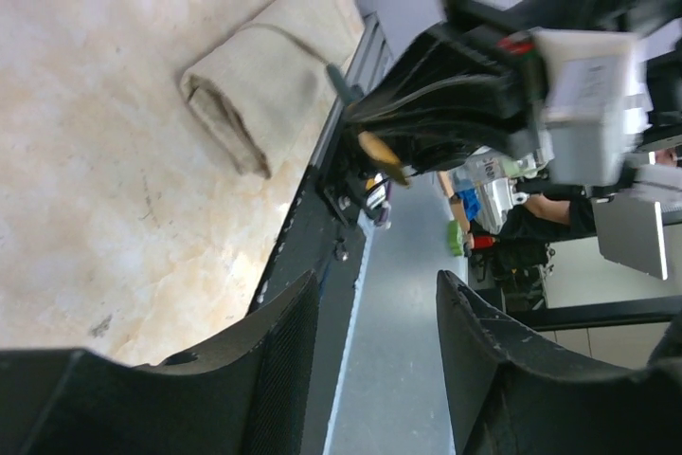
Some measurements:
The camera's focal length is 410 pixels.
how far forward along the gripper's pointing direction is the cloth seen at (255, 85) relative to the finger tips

168 mm more.

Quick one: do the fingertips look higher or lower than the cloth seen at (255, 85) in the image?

The fingertips are lower in the image.

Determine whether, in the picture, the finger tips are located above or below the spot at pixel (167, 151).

In the picture, the finger tips are below the spot at pixel (167, 151).

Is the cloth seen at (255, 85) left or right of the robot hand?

Hmm, left.

